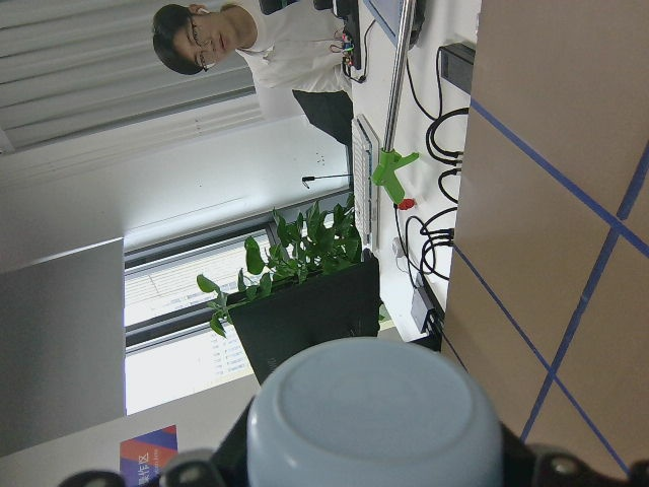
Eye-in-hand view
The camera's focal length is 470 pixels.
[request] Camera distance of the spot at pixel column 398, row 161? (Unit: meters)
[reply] Looks like 0.904 m.
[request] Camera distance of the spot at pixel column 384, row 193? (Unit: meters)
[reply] Looks like 1.236 m.
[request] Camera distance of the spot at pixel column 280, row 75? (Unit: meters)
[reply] Looks like 1.533 m.
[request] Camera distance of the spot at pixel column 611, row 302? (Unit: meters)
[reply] Looks like 0.427 m.
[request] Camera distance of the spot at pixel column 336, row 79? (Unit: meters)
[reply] Looks like 1.570 m.
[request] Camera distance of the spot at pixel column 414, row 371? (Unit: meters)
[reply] Looks like 0.124 m.
